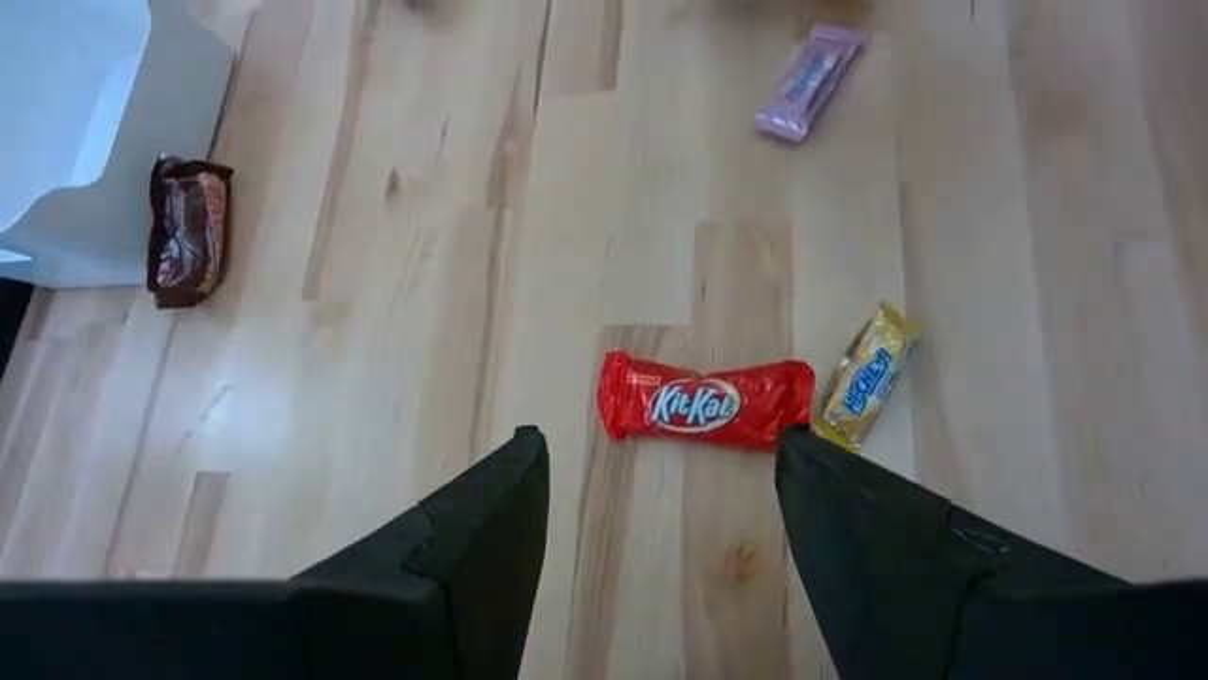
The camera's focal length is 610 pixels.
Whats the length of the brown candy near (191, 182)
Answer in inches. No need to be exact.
3
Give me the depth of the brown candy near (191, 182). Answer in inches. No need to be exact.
14
